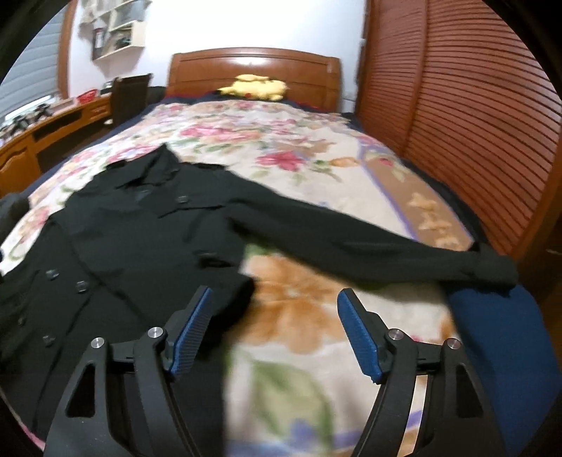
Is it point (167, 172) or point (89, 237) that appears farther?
point (167, 172)

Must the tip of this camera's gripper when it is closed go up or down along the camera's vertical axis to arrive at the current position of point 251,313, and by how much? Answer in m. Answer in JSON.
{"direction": "down", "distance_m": 0.055}

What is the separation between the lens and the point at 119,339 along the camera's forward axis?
16.3 cm

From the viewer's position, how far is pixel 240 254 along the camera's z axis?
0.293m

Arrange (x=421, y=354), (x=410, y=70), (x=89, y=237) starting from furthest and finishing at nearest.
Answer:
(x=410, y=70) > (x=89, y=237) > (x=421, y=354)

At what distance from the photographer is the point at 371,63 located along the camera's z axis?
102.4 centimetres

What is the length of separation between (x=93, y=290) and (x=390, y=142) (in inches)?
47.89

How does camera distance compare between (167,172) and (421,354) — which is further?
(167,172)

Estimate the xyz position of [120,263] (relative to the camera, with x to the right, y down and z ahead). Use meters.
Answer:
(-0.202, 0.039, 0.229)

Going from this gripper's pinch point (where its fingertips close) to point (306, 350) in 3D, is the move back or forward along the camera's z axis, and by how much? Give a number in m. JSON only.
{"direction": "forward", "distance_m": 0.074}

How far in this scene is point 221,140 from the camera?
0.723 m

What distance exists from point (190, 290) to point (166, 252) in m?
0.075

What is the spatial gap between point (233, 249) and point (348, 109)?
1.937 meters

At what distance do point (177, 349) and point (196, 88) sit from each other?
1.980m

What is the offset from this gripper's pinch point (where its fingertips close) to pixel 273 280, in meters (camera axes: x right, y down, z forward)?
(-0.003, 0.024, 0.146)

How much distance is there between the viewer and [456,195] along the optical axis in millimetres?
452

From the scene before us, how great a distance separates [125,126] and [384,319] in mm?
1486

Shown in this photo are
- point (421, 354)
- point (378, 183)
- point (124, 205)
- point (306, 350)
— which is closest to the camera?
point (421, 354)

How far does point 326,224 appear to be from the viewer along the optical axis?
324 mm

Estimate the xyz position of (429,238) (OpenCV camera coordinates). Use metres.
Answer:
(0.290, 0.010, 0.332)

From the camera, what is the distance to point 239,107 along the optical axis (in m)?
1.275

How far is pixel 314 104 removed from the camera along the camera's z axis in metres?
1.543

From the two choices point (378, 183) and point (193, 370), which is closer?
point (193, 370)

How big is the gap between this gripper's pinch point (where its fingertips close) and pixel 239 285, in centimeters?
8.5

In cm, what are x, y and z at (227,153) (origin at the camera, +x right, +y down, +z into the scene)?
(-14.0, -23.6, 60.4)

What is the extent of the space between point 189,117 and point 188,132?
0.355 metres

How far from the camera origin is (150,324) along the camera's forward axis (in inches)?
7.11
